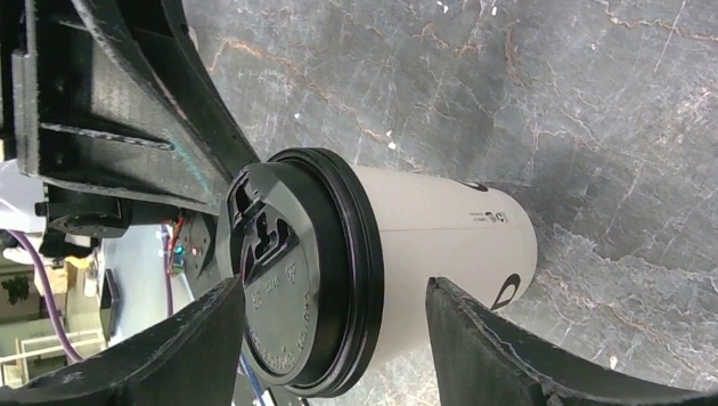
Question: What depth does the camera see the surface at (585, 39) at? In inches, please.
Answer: 8.2 inches

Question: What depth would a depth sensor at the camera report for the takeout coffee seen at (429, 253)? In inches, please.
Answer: 6.6 inches

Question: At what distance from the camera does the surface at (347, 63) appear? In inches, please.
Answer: 13.0 inches

